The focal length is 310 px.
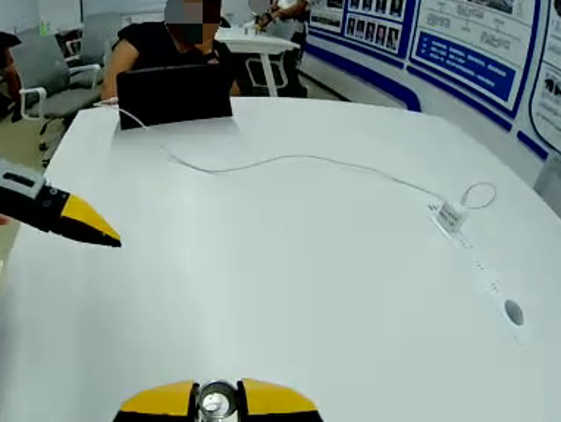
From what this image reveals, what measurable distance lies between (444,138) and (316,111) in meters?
0.394

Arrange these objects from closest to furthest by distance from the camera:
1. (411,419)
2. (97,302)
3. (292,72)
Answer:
(411,419) → (97,302) → (292,72)

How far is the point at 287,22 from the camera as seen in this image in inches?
91.01

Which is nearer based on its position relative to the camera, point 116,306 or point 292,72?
point 116,306

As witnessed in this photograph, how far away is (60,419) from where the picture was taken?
0.471ft

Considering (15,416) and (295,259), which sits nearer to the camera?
(15,416)

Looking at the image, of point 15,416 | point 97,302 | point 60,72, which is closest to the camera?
point 15,416

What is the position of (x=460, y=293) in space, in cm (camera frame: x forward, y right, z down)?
(32.5, 22.7, 9.3)

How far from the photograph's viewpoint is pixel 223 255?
312 millimetres

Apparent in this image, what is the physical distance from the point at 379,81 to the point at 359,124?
268.3 cm

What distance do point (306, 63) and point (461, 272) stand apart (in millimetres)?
4690

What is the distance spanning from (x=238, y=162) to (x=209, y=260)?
208 millimetres

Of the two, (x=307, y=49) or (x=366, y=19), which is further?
(x=307, y=49)

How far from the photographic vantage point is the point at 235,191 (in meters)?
0.404

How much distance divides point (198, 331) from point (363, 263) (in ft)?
0.634

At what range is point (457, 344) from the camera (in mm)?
265

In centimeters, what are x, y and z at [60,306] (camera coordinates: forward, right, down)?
(22.0, -19.8, 8.6)

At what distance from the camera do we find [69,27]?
9.867ft

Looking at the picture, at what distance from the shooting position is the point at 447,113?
222.2cm

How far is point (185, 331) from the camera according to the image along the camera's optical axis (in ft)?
0.767

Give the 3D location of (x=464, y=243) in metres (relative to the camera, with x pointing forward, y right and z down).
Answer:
(0.407, 0.282, 0.041)

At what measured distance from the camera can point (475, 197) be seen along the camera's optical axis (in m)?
0.540

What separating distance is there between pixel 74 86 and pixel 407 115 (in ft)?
7.588
